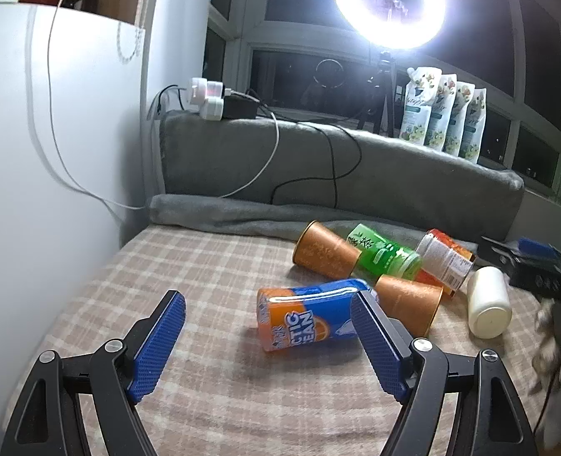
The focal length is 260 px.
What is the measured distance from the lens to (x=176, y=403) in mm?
174

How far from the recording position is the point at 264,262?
0.389 metres

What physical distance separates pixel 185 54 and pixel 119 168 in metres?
0.361

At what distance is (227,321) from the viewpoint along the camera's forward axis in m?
0.275

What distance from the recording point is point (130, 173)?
44.1cm

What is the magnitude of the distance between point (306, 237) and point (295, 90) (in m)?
0.997

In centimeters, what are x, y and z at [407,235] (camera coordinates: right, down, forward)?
(23.7, 1.4, 43.6)

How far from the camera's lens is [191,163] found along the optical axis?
461mm

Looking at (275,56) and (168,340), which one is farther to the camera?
(275,56)

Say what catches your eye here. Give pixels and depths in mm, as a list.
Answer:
- blue-orange bottle [307, 316]: 229 mm

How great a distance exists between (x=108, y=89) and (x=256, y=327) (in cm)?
43.1

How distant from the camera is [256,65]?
1.044 meters

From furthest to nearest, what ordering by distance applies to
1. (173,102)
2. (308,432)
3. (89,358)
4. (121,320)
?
(173,102), (121,320), (308,432), (89,358)

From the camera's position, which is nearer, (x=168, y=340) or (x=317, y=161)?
(x=168, y=340)

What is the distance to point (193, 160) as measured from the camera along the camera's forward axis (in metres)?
0.459

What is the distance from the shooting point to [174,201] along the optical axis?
43.6 centimetres

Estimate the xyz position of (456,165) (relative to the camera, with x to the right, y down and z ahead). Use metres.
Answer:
(0.353, -0.124, 0.414)

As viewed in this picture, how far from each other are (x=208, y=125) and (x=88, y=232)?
28.5 centimetres
